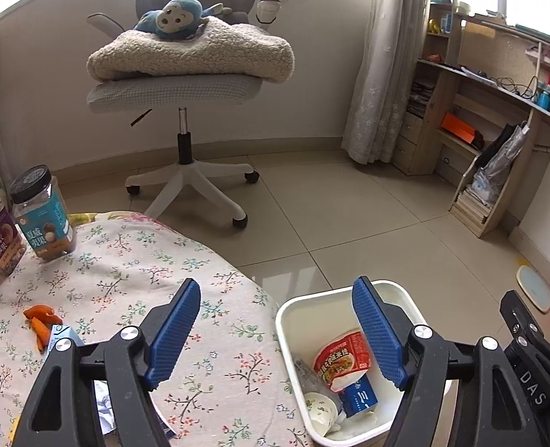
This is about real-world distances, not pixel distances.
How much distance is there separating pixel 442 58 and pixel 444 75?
282 mm

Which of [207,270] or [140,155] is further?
[140,155]

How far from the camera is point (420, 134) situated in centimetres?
120.7

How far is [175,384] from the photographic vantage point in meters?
0.236

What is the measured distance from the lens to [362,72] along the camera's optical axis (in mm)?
1083

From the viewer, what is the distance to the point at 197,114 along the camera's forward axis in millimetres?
1129

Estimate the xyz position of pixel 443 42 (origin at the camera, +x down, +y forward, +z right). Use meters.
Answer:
(-1.178, 1.047, 1.104)

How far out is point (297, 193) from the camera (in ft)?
3.562

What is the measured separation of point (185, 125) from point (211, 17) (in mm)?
389

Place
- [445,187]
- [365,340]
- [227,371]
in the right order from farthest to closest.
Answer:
1. [445,187]
2. [365,340]
3. [227,371]

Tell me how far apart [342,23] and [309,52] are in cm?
28.2

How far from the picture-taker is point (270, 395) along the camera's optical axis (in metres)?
0.240

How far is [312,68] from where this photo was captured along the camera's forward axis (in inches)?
45.68

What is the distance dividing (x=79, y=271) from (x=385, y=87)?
1361 mm

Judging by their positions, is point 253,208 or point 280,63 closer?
point 280,63

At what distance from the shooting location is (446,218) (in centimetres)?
105.2

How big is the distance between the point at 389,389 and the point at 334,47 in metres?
1.487

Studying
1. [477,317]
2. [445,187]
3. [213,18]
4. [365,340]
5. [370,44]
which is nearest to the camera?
[365,340]

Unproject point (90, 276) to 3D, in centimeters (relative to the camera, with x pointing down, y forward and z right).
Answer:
(9.0, 32.9, -30.6)

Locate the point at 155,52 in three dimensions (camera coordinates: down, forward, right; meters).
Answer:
(-0.393, 0.434, -0.278)

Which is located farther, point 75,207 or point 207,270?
point 75,207

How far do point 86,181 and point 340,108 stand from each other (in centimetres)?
149.6

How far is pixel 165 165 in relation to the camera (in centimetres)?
120.6
